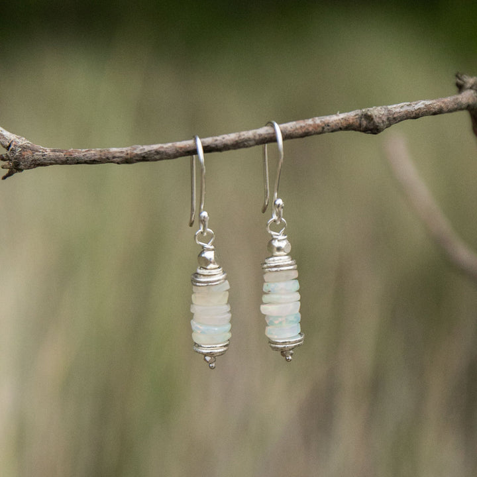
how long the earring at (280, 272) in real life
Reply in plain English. Roughly 3.8 centimetres.
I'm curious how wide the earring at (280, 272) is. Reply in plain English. 0.5 centimetres
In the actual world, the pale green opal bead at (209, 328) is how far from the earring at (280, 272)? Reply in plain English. The distance is about 1.4 centimetres.
